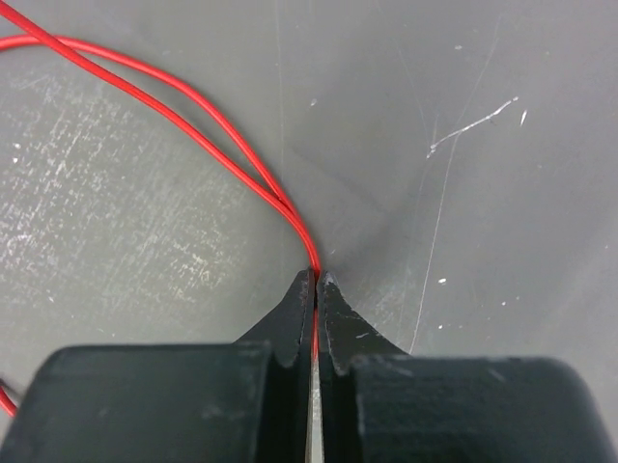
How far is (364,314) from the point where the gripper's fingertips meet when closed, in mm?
27

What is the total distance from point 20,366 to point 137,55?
0.131m

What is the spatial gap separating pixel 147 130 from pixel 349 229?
8.4cm

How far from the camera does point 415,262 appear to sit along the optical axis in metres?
0.155

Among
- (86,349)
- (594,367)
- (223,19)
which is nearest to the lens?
(86,349)

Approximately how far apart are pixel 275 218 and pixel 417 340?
0.262ft

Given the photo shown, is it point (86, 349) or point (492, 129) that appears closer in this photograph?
point (86, 349)

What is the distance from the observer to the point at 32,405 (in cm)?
3.2

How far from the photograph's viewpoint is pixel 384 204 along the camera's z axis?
0.489ft

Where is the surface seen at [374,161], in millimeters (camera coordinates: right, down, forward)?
(23, -27, 146)

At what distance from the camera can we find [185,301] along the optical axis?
150 millimetres

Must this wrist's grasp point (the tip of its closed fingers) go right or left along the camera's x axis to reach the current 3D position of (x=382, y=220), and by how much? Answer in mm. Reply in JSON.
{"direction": "right", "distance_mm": 26}

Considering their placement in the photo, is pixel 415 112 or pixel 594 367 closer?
pixel 415 112

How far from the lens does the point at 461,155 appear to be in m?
0.148

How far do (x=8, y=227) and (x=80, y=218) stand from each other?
0.027 m

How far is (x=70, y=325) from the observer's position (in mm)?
149

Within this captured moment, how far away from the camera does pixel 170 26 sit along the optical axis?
131 mm

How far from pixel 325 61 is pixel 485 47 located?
6.1 centimetres

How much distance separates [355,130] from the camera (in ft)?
0.469

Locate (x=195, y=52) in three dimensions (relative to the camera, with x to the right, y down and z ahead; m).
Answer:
(-0.042, -0.064, 0.133)

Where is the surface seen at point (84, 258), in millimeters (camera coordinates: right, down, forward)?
(-89, 10, 144)

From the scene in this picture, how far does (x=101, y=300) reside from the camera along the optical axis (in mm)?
148

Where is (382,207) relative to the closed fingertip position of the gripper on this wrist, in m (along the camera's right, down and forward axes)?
(0.026, -0.029, 0.000)

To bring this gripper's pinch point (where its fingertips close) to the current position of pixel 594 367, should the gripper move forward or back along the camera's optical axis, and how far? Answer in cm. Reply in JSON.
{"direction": "forward", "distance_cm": 2.1}

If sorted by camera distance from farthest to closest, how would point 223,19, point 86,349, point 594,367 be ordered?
1. point 594,367
2. point 223,19
3. point 86,349

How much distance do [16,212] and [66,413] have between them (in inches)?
5.63

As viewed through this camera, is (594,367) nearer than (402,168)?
No
